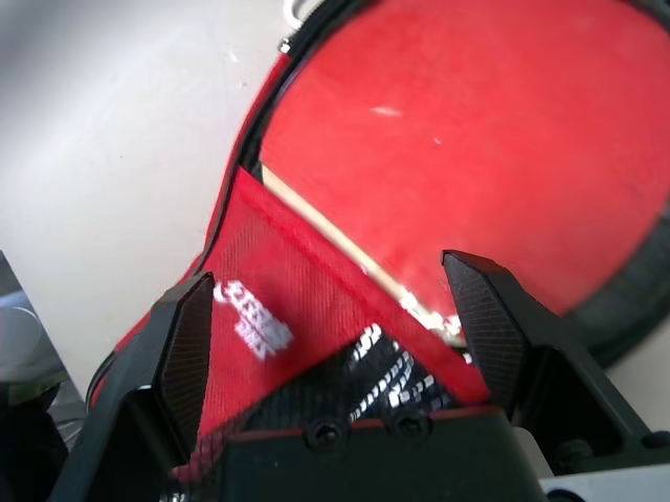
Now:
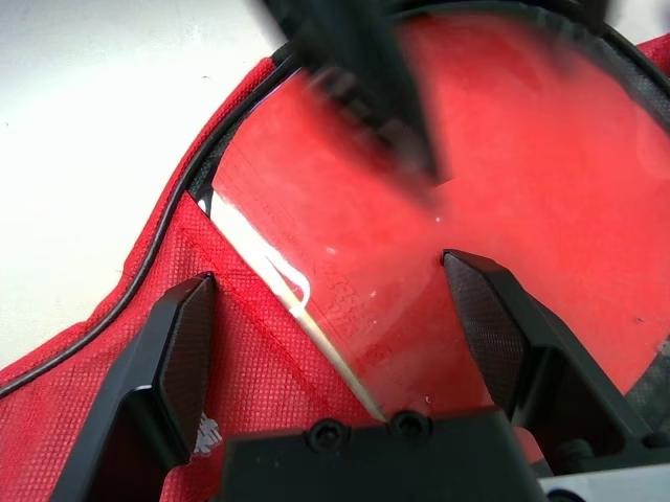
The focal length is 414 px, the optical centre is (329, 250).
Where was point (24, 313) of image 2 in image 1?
hidden
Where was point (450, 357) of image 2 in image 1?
hidden
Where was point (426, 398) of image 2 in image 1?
hidden
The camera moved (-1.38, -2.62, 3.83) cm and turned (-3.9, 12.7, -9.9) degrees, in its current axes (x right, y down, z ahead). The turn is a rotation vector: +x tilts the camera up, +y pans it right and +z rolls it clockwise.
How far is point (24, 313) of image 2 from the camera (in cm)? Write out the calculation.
Same point in image 1: hidden, so can't triangulate
Estimated depth: about 13.6 cm
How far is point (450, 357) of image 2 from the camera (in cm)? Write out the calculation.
Same point in image 1: hidden, so can't triangulate
Estimated depth: about 12.8 cm
